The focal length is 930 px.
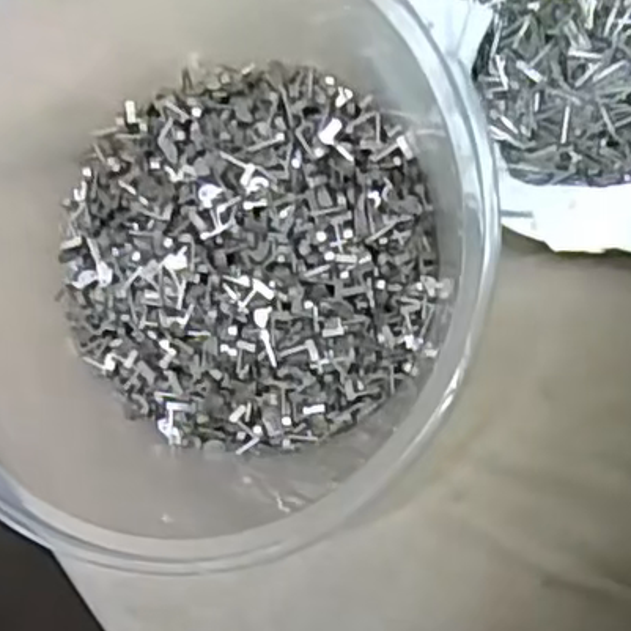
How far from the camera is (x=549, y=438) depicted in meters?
0.247

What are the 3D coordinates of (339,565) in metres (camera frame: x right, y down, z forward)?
(0.007, 0.072, 0.260)

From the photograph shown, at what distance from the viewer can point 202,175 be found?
9.99 inches

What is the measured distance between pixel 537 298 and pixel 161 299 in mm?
100

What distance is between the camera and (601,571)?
24.0 cm

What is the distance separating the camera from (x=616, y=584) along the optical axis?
0.785ft

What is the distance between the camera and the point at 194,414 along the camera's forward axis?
0.870 feet

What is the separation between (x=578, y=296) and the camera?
0.247m

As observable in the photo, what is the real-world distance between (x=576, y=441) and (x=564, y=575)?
0.121ft

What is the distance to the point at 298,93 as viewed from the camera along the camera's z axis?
25.5cm

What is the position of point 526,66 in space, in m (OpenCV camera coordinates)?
(0.056, -0.064, 0.255)

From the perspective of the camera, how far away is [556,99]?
10.01 inches

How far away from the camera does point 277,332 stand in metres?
0.255

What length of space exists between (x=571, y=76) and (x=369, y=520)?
130 millimetres

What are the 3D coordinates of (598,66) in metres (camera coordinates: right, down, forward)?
(0.073, -0.062, 0.248)

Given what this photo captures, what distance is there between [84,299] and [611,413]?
0.486ft
